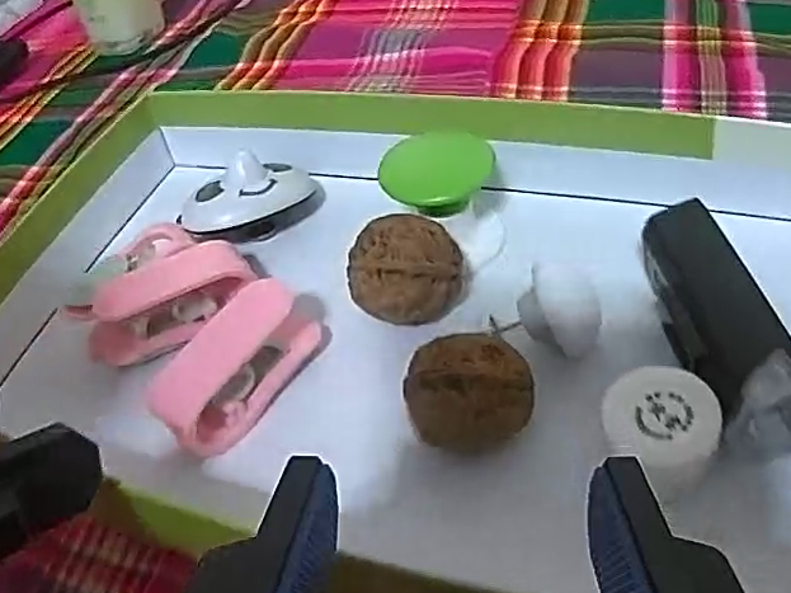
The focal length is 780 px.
Please work out how wide the bigger walnut at x=408, y=271 is. (in inches)
1.2 inches, roughly.
For this image, determine the depth of the bigger walnut at x=408, y=271. (in inches)
Estimated at 7.8 inches.
